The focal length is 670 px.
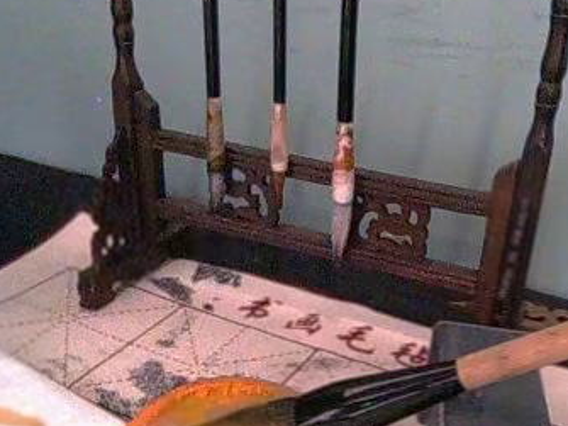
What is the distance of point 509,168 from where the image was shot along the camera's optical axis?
12.81 inches

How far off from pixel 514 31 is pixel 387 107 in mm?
105

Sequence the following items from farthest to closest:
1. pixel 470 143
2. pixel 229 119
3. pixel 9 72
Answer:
pixel 9 72 > pixel 229 119 > pixel 470 143

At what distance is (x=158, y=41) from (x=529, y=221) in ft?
1.189

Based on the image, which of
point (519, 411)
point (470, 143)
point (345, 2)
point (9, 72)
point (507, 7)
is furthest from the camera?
point (9, 72)

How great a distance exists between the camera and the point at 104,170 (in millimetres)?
429

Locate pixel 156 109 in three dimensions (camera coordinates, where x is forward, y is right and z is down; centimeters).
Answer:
(43.0, -7.6, -6.3)

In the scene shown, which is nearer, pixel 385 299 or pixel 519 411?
pixel 519 411

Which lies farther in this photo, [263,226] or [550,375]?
[263,226]

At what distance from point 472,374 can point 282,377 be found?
0.152 m

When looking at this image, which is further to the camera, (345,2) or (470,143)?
(470,143)

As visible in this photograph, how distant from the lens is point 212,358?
39.1 cm

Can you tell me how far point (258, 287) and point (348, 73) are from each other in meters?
0.178

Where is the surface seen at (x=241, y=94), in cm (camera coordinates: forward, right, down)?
(54.6, -3.2, -9.3)

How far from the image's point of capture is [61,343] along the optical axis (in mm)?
411

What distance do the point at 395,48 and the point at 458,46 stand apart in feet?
0.148

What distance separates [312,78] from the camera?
0.506 metres

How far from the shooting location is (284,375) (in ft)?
1.229

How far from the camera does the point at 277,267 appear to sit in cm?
48.6

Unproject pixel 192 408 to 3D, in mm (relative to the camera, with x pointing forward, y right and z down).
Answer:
(328, -44, 95)

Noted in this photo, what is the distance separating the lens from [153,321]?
1.406ft

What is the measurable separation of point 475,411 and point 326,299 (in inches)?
7.97

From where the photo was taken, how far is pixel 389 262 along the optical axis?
14.85 inches
